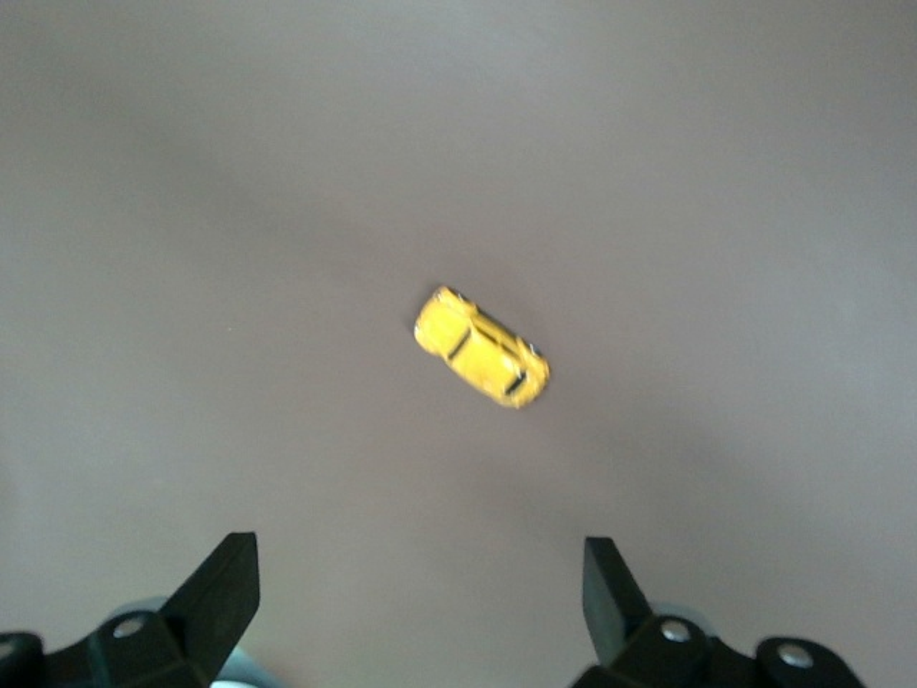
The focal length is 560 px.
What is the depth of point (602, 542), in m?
0.139
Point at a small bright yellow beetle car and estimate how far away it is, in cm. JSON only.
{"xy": [453, 330], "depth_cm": 40.2}
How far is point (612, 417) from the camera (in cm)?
42.1
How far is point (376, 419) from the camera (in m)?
0.457
